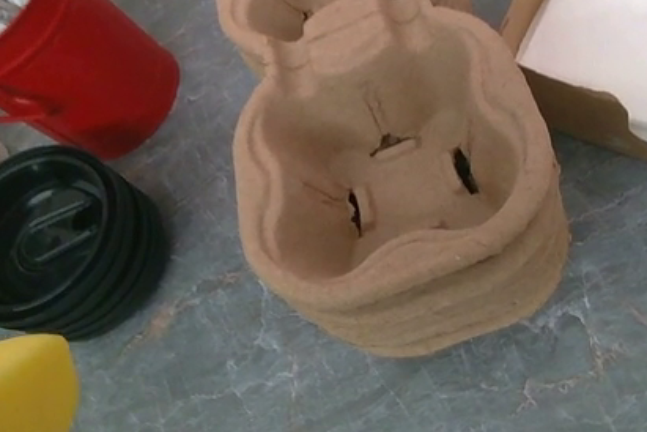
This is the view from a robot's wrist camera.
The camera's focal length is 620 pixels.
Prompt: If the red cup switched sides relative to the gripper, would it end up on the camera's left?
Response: no

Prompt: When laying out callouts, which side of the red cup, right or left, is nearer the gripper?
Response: right

